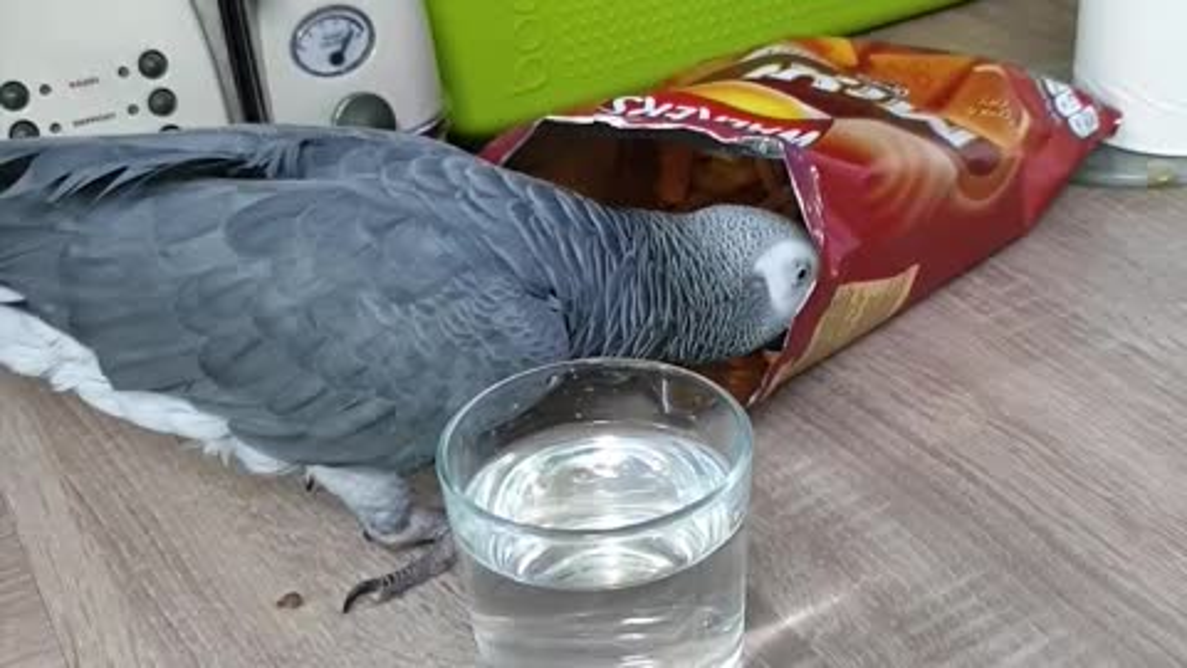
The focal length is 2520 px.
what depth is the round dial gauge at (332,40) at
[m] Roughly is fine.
Roughly 1.08 m.
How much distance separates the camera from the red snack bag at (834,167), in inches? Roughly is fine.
About 39 in.
